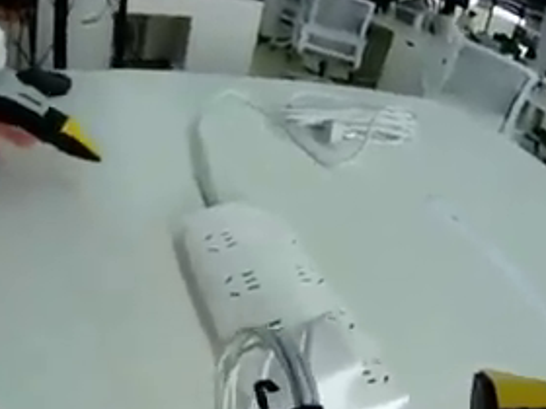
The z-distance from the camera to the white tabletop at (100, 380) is 22 cm.
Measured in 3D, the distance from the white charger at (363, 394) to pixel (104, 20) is 203 cm.
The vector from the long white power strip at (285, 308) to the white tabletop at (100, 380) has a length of 13 cm.
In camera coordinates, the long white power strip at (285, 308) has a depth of 26 cm.
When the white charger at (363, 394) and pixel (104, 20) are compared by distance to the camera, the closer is the white charger at (363, 394).
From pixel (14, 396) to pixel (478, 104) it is 208 cm.
